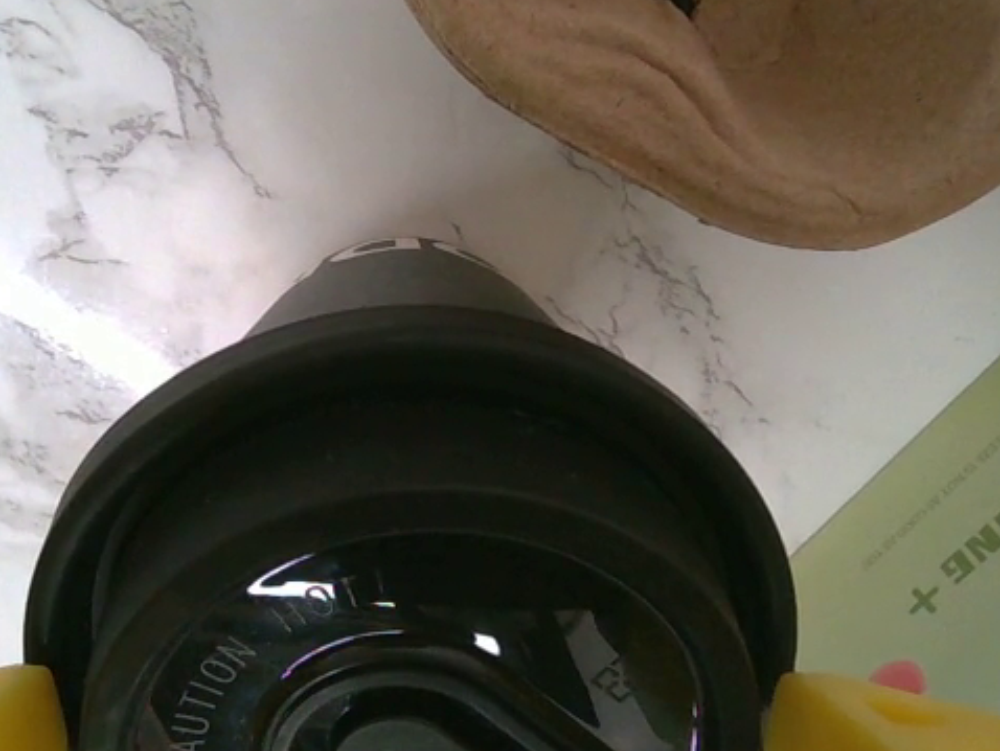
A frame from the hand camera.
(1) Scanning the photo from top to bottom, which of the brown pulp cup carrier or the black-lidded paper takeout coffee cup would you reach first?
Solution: The brown pulp cup carrier
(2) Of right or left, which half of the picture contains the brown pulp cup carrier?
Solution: Right
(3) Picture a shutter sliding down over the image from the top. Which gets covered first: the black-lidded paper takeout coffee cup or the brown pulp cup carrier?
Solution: The brown pulp cup carrier
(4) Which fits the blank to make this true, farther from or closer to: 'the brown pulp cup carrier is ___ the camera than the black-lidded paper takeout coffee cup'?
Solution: Farther from
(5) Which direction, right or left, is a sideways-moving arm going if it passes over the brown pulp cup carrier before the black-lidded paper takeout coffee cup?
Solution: Left
